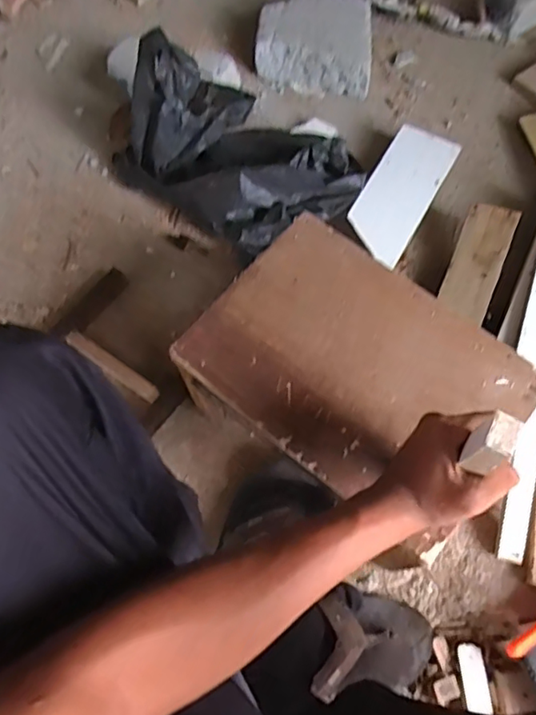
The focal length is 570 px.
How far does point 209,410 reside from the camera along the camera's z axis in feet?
2.499

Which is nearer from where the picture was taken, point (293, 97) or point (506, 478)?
point (506, 478)

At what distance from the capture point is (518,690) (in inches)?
25.56

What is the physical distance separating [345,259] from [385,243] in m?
0.255

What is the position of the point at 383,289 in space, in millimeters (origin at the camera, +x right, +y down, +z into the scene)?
(122, -71, 598)

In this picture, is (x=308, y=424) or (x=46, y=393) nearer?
(x=46, y=393)

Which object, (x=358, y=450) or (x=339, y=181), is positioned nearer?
(x=358, y=450)

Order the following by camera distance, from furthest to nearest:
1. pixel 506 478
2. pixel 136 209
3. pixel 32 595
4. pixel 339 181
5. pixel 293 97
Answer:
pixel 293 97, pixel 136 209, pixel 339 181, pixel 506 478, pixel 32 595

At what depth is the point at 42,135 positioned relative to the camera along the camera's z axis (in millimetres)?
987

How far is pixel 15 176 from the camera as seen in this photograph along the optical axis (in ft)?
3.115

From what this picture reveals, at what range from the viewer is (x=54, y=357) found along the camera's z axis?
34.8 centimetres

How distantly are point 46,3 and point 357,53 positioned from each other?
25.47 inches

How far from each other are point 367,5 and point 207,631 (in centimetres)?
107.8

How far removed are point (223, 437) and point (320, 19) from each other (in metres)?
0.753

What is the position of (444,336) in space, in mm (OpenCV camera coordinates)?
(180, -22, 580)

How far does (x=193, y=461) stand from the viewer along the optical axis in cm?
74.4

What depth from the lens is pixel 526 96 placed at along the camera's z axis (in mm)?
991

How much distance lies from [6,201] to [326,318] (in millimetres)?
642

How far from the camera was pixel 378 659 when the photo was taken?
2.158 ft

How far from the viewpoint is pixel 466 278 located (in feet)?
2.658

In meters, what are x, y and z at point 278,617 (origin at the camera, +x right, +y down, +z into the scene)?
(0.007, 0.170, 0.372)

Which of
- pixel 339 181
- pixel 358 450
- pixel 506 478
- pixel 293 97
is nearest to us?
pixel 506 478

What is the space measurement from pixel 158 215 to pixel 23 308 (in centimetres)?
25.5
